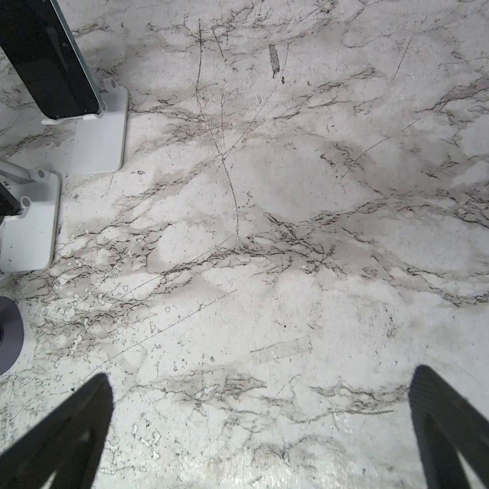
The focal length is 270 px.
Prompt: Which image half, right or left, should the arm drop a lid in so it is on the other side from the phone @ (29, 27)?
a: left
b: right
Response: b

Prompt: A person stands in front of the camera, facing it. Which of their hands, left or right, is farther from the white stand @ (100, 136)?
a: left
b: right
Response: a

